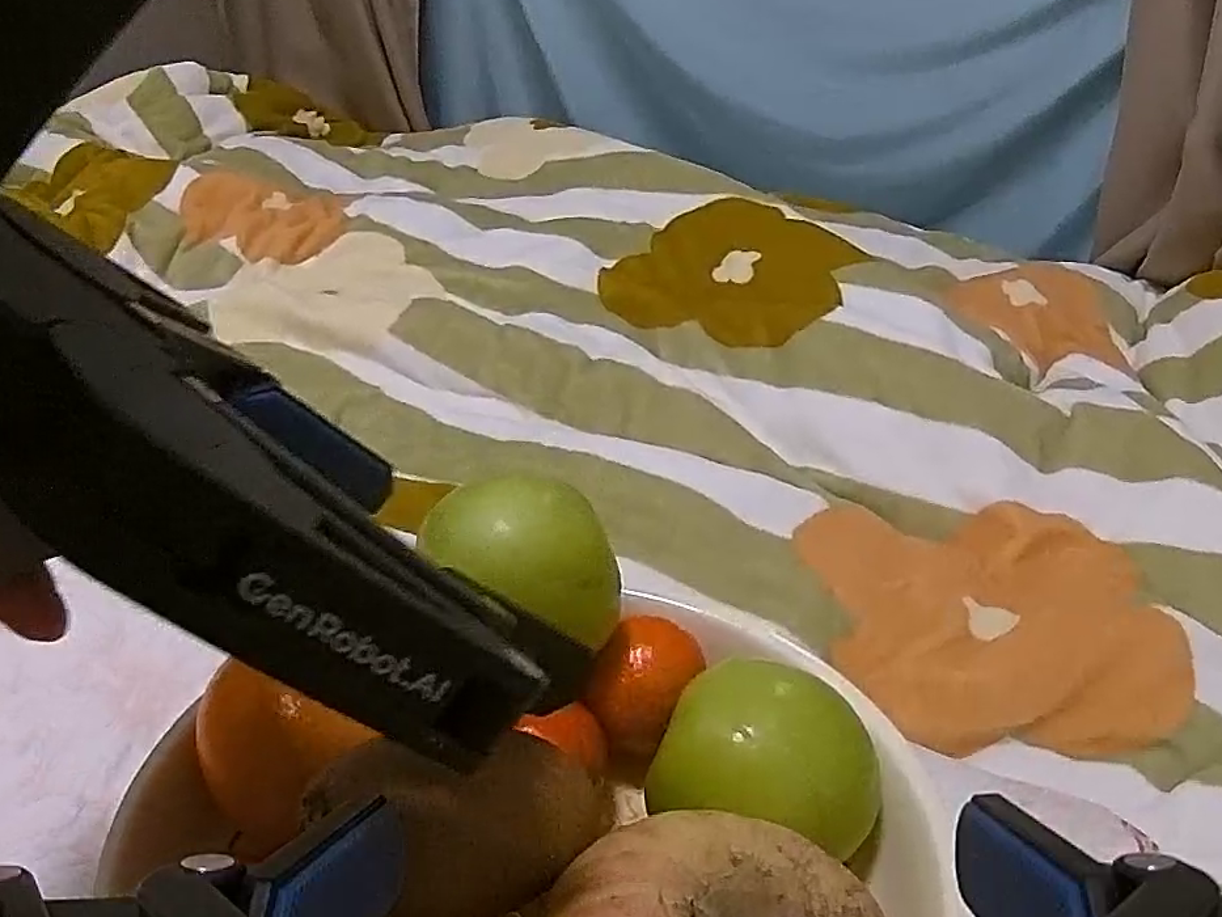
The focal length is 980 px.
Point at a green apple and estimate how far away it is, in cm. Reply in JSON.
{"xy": [756, 738], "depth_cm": 21.4}
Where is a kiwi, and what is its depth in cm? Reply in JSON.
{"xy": [494, 837], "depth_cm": 17.6}
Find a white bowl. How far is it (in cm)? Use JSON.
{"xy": [166, 820], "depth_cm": 20.7}
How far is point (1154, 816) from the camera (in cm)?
48.4
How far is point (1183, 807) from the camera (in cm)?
48.4
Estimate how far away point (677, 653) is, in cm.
25.2
